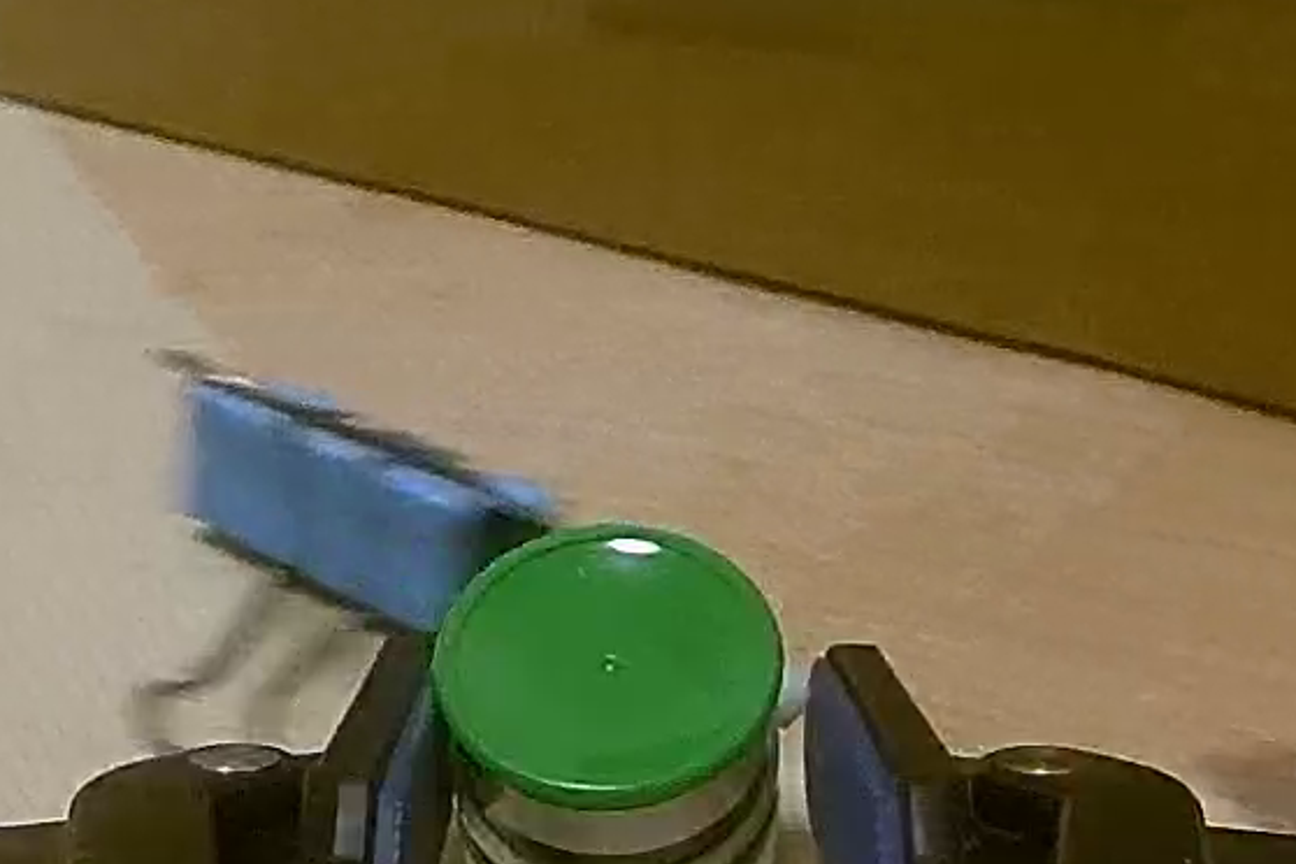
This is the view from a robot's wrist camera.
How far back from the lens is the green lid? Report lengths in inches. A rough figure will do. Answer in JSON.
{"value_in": 5}
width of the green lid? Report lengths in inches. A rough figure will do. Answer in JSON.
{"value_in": 1}
